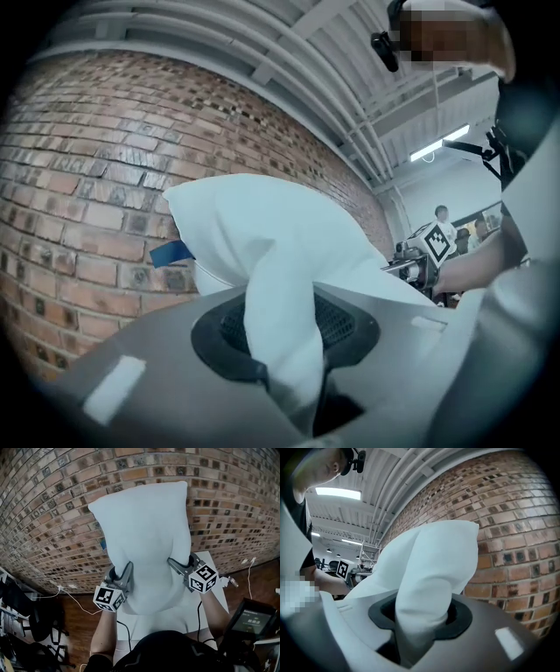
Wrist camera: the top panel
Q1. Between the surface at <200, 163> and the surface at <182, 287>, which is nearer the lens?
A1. The surface at <182, 287> is nearer the lens.

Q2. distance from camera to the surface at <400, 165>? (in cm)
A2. Maybe 230 cm.

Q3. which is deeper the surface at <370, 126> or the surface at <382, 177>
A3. The surface at <382, 177> is the farther one.

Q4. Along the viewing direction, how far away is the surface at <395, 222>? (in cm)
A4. 267 cm, roughly.

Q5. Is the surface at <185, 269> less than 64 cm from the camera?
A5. yes

